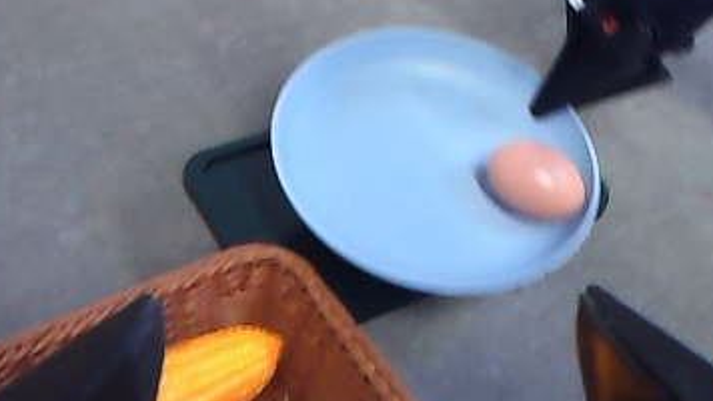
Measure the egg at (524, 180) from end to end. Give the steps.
Actual size ≈ 6.3 cm
Edges: (487, 180), (583, 180)
Size in the image = 583 - 487 = 96 px
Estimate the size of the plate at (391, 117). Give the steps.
Actual size ≈ 22.1 cm
Edges: (273, 121), (597, 202)
Size in the image = sqrt((597 - 273)^2 + (202 - 121)^2) = 334 px
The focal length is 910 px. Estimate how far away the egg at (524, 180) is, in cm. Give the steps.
Depth = focal length * actual size / size in the image = 910 * 6.3 / 96 = 59.7 cm
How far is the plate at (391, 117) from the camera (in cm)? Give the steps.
Depth = focal length * actual size / size in the image = 910 * 22.1 / 334 = 60.2 cm
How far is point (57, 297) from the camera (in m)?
0.54
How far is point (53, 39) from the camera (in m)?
0.71
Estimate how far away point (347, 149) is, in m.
0.63
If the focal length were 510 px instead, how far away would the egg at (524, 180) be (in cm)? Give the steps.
Depth = focal length * actual size / size in the image = 510 * 6.3 / 96 = 33.5 cm
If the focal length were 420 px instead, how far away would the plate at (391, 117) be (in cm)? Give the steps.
Depth = focal length * actual size / size in the image = 420 * 22.1 / 334 = 27.8 cm
